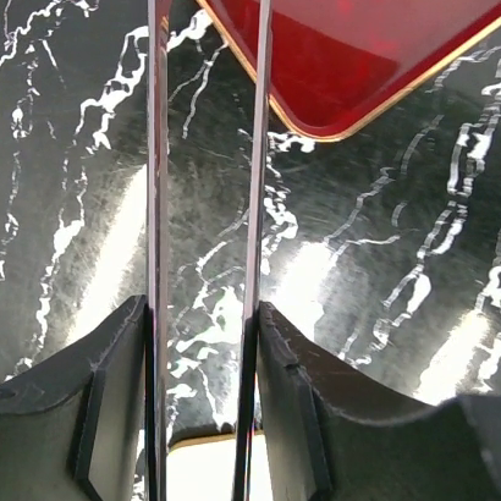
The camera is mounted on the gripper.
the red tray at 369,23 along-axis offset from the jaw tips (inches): 8.2
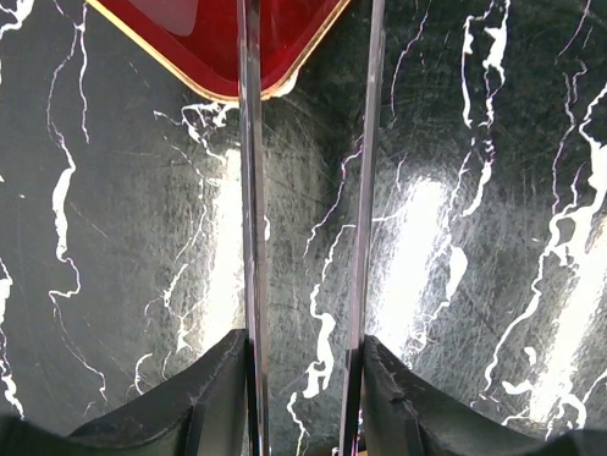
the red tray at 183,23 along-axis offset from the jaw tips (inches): 5.1
